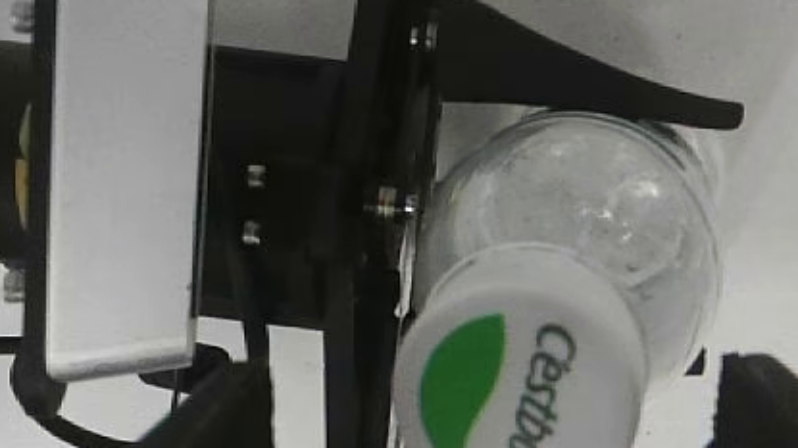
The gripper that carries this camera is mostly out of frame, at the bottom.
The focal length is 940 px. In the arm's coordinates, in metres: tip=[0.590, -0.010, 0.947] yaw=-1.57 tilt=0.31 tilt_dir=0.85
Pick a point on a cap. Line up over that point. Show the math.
Cap: at (520, 385)
Going straight down, the gripper lands at: (495, 429)
Gap right in the image ≈ 0.004 m
Gap up in the image ≈ 0.009 m
Image right, in the arm's axes = (cos(yaw), sin(yaw)) = (cos(-1.57), sin(-1.57)) = (0.001, -1.000)
Image up, in the arm's axes = (-sin(yaw), cos(yaw)) = (1.000, 0.001)
Move = gap right * image right + gap up * image up = 0.004 * (0.001, -1.000) + 0.009 * (1.000, 0.001) = (0.009, -0.004) m
Goal = tip + move = (0.590, -0.010) + (0.009, -0.004) = (0.599, -0.014) m
Length of the move = sqrt(0.009^2 + (-0.004)^2) = 0.010 m
Lined up before the move (within 0.02 m)? 0.010 < 0.02, so yes
